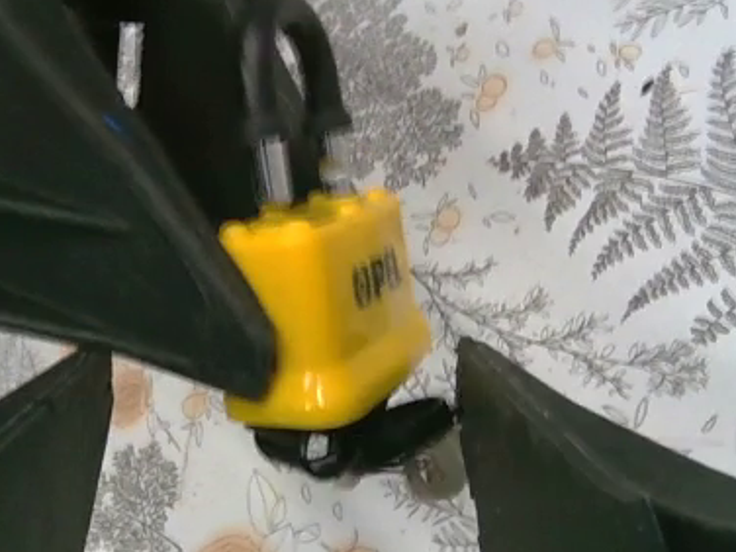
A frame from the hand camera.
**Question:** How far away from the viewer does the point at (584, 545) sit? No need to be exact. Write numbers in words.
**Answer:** Nine centimetres

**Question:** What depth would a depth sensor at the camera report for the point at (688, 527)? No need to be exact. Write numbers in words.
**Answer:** Seven centimetres

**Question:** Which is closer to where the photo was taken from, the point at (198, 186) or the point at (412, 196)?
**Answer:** The point at (198, 186)

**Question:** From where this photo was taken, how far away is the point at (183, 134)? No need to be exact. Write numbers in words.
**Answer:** Eighteen centimetres

